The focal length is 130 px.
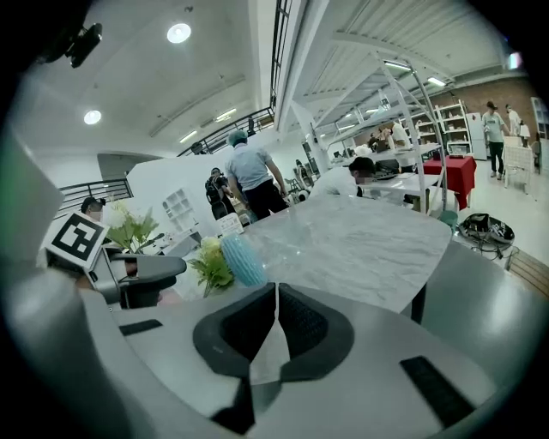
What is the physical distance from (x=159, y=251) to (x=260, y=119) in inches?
211.27

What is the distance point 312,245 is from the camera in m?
0.300

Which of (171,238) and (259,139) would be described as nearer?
(171,238)

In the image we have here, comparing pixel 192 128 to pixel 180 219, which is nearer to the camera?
pixel 180 219

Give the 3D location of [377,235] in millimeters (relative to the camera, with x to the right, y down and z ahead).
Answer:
(203, 29, 226)

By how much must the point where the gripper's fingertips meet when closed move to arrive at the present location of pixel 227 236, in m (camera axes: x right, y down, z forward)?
(-0.077, -0.028, 0.102)

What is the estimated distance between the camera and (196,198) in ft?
10.663

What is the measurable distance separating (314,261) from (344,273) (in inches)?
2.77

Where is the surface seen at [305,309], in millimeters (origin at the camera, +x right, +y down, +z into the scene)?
(17, 53, 69)

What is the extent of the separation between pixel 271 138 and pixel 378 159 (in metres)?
4.159

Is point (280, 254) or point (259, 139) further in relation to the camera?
point (259, 139)

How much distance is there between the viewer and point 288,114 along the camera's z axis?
2776 millimetres

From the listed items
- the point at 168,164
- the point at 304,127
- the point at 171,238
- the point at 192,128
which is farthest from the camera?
the point at 192,128

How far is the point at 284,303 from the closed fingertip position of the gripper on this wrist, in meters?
0.023

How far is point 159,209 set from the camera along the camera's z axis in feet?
9.486

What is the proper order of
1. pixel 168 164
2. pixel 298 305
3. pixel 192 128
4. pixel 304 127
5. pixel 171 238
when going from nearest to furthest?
pixel 298 305, pixel 171 238, pixel 304 127, pixel 168 164, pixel 192 128

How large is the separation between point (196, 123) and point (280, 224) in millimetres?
6166

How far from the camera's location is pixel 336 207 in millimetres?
443

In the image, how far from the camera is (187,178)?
3097 mm

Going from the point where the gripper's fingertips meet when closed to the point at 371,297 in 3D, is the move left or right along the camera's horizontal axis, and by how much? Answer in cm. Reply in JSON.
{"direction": "right", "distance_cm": 12.9}

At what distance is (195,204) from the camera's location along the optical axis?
128.65 inches

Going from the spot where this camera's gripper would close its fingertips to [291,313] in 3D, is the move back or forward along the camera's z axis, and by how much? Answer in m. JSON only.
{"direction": "back", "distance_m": 0.025}

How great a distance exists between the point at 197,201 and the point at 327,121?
144.72 inches

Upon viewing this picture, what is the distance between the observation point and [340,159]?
7.105ft

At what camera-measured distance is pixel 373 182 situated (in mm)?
1563

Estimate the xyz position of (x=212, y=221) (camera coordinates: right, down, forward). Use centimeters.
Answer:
(-189.6, 1.1, 349.8)

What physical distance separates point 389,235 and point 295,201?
280.8 cm
